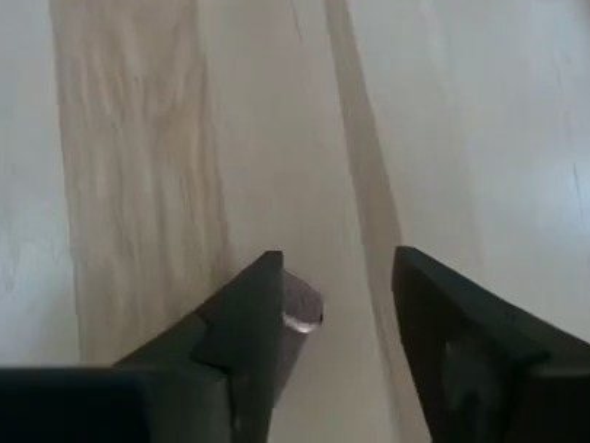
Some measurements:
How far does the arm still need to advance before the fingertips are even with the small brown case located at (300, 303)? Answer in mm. 27mm.
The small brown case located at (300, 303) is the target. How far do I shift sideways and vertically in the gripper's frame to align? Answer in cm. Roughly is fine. Shift 1cm to the left and 3cm down.
